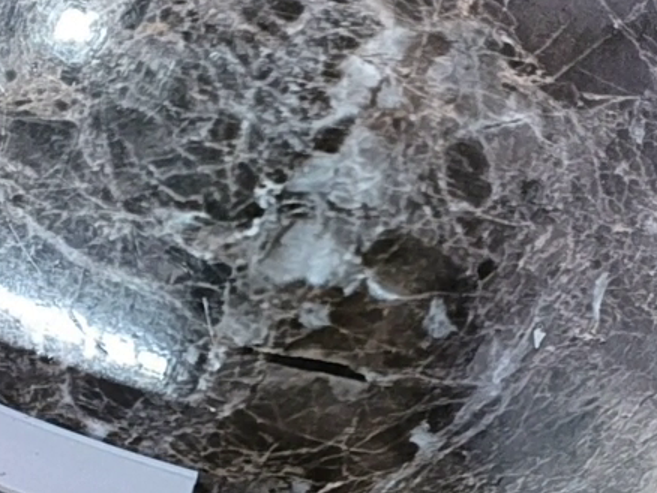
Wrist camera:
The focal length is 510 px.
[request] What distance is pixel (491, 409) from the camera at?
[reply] 8.7 cm.
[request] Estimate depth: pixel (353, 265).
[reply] 8.1 cm.
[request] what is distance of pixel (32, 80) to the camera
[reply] 7.2 cm.
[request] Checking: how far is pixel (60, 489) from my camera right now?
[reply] 6.8 cm.
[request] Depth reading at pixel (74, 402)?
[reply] 8.4 cm.
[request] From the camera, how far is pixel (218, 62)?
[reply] 7.3 cm.
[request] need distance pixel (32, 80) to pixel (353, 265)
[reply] 6.1 cm.
